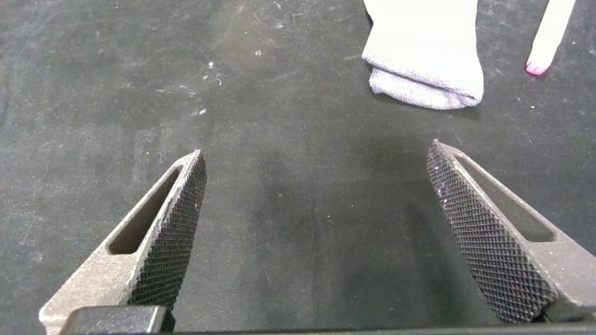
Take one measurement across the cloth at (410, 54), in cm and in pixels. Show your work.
Physical size ≈ 8.3 cm
Opposite edges: (362, 54), (476, 54)
Size in the image = 476 - 362 = 114 px
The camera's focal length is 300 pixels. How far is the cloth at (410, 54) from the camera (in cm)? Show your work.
Depth = focal length × physical size / size in the image = 300 × 8.3 / 114 = 21.8 cm
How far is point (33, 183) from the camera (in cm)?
21.2
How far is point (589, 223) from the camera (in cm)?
18.8
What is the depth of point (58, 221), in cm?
19.8
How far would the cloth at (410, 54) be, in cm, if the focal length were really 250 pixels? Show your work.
Depth = focal length × physical size / size in the image = 250 × 8.3 / 114 = 18.2 cm
